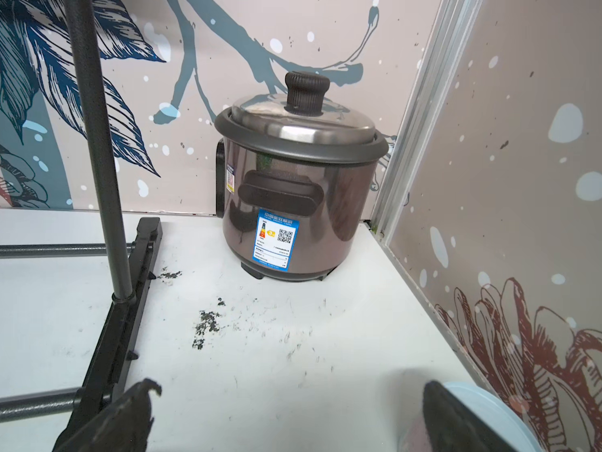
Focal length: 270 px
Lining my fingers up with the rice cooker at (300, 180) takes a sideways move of 0.011 metres to the right.
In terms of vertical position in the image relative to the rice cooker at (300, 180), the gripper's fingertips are further down.
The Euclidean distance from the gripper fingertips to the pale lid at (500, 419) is 0.198 metres.
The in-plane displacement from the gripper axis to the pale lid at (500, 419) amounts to 0.154 metres to the right and 0.109 metres down.
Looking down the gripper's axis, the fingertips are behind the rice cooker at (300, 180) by 0.203 metres.
